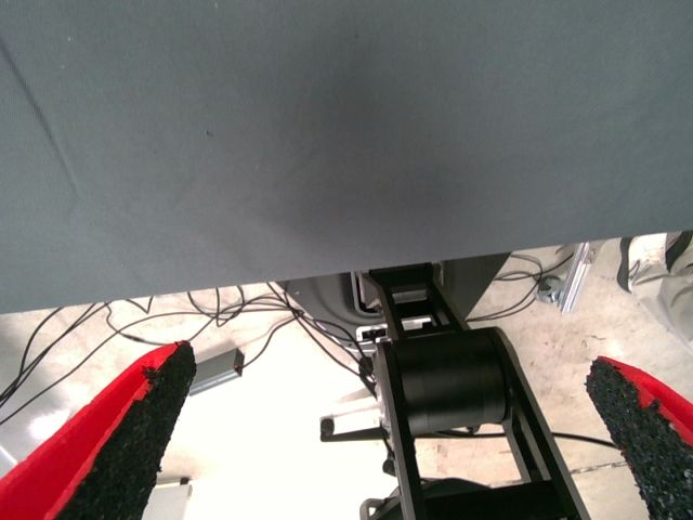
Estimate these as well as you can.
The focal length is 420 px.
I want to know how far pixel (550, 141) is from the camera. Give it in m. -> roughly 0.208 meters
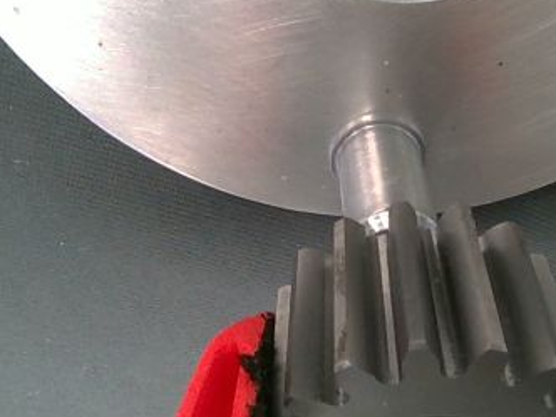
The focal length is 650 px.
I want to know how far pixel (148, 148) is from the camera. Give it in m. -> roughly 0.114 meters
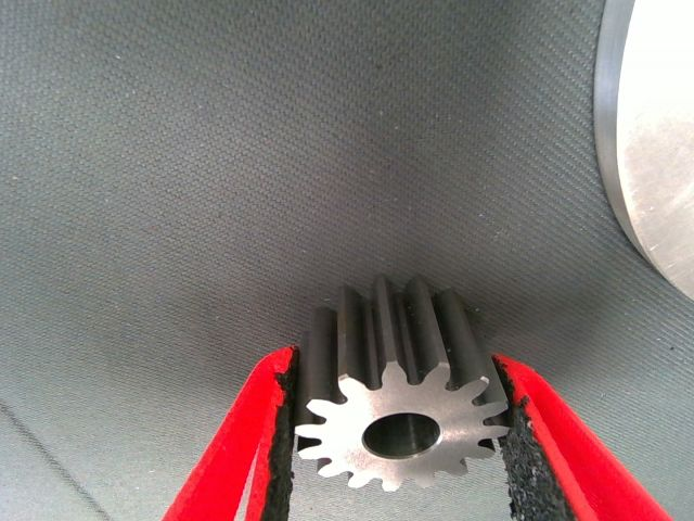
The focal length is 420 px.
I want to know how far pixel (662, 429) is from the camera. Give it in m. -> roughly 0.128 meters
